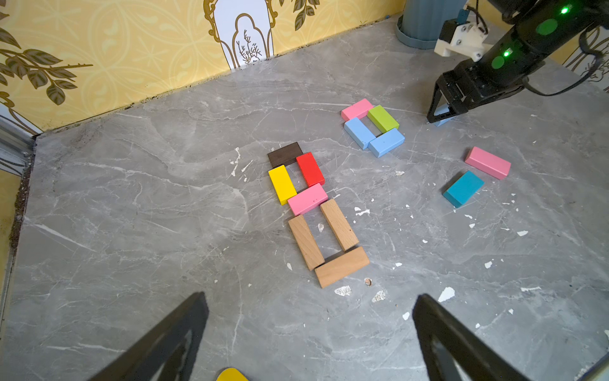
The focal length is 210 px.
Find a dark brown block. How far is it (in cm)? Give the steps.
Location: (284, 156)
Endpoints: (270, 162), (301, 149)
Size in pixels = sqrt((301 - 270)^2 + (162 - 149)^2) = 34 px
Real size: about 5.9 cm
Depth = focal length * real size / size in pixels = 210 * 5.9 / 34 = 36.4 cm
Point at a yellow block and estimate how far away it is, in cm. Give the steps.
Location: (280, 177)
Endpoints: (275, 167), (288, 198)
Size in pixels = sqrt((288 - 275)^2 + (198 - 167)^2) = 34 px
Real size: about 5.7 cm
Depth = focal length * real size / size in pixels = 210 * 5.7 / 34 = 35.2 cm
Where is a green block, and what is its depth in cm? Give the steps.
Location: (383, 121)
Endpoints: (371, 108), (391, 129)
Size in pixels = sqrt((391 - 371)^2 + (129 - 108)^2) = 29 px
Real size: about 5.6 cm
Depth = focal length * real size / size in pixels = 210 * 5.6 / 29 = 40.6 cm
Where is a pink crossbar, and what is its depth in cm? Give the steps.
Location: (356, 110)
Endpoints: (343, 118), (370, 104)
Size in pixels = sqrt((370 - 343)^2 + (118 - 104)^2) = 30 px
Real size: about 6.4 cm
Depth = focal length * real size / size in pixels = 210 * 6.4 / 30 = 44.8 cm
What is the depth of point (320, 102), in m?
0.459
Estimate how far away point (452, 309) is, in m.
0.275
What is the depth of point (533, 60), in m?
0.252
